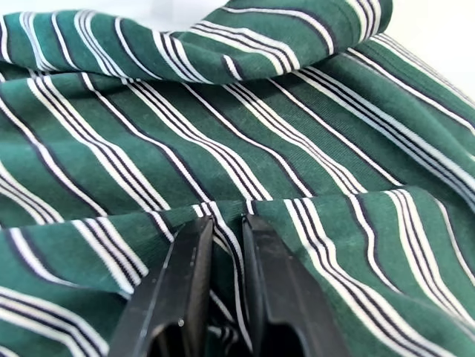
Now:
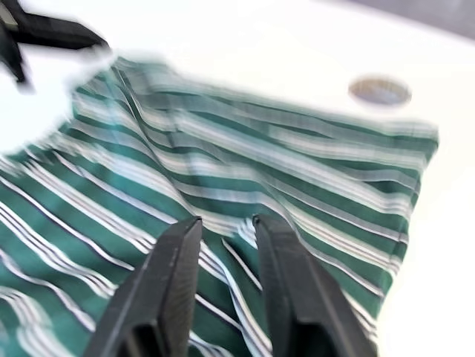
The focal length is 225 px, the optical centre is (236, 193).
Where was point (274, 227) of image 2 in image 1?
on the gripper
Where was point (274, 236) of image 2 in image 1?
on the gripper
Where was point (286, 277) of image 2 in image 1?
on the gripper
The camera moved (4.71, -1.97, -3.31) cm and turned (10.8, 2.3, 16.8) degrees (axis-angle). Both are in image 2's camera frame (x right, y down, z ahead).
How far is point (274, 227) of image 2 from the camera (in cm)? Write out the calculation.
In image 1: it moves with the camera, so can't triangulate
Depth ≈ 8.0 cm
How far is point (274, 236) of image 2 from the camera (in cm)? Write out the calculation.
In image 1: it moves with the camera, so can't triangulate
Depth ≈ 7.4 cm
